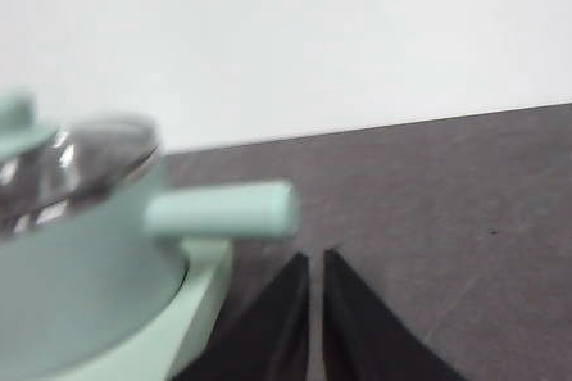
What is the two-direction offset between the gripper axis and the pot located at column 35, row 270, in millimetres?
left 138, then down 95
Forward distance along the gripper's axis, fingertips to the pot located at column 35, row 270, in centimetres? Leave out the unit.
13.9
